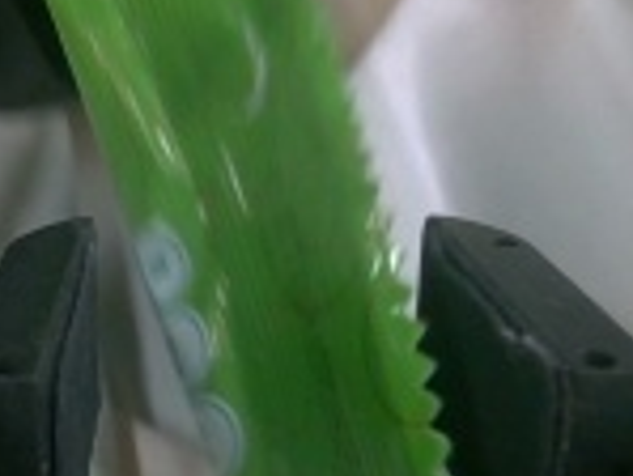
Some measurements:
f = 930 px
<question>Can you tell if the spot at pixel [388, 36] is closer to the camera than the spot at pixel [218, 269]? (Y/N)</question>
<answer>N</answer>
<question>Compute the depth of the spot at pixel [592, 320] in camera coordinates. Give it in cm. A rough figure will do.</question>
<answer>8 cm</answer>
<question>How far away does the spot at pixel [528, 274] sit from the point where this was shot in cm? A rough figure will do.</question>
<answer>9 cm</answer>
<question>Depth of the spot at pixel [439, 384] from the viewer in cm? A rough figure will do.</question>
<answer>10 cm</answer>
